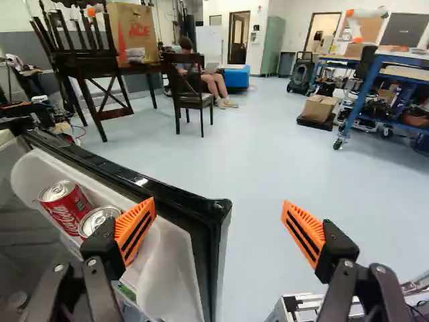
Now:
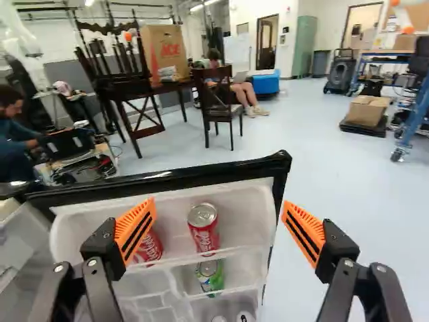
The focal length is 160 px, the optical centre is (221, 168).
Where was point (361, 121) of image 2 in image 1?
[314, 117]
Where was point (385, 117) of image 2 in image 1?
[334, 114]
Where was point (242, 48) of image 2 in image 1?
[214, 40]
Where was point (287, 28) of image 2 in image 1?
[257, 26]
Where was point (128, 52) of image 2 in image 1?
[92, 28]
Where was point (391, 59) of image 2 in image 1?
[342, 64]
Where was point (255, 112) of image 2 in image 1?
[225, 104]
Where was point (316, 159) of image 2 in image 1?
[275, 146]
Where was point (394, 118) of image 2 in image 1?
[339, 115]
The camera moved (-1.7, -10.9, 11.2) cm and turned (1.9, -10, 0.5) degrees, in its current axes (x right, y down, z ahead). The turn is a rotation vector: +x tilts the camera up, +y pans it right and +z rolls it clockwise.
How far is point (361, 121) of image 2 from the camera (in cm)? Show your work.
In image 1: (314, 117)
Lens distortion: small
Corrected for the turn = (314, 117) rotated by (-1.9, 10, -0.5) degrees = (354, 116)
Parallax in x = 354 - 361 = -7 px, too small to triangulate
Estimated depth ≈ 214.6 cm
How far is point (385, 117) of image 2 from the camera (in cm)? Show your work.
In image 1: (334, 114)
Lens distortion: small
Corrected for the turn = (334, 114) rotated by (-1.9, 10, -0.5) degrees = (380, 111)
Parallax in y = 111 - 117 = -6 px, too small to triangulate
Estimated depth ≈ 229.8 cm
